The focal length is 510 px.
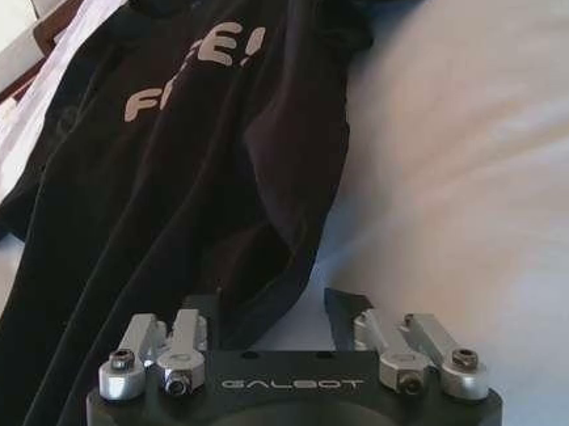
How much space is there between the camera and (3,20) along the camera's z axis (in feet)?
11.939

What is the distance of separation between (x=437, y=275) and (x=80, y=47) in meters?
0.542

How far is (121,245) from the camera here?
0.295 meters

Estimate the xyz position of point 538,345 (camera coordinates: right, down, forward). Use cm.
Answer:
(7.4, 3.8, 15.6)

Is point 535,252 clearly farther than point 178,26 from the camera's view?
No

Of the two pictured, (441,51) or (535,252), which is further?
(441,51)

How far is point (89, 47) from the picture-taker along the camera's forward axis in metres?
0.585

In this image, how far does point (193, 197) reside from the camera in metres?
0.294

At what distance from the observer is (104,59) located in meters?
0.569

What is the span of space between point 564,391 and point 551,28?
0.491 feet

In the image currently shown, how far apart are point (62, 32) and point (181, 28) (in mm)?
1401

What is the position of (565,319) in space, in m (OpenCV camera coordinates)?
(0.081, 0.031, 0.156)

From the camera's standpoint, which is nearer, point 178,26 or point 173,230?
point 173,230

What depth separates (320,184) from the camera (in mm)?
230

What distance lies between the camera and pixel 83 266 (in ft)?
1.071

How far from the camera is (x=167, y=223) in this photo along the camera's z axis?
30.4 cm

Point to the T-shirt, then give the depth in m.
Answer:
(190, 159), 0.337 m

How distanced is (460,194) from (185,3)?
47.8 cm
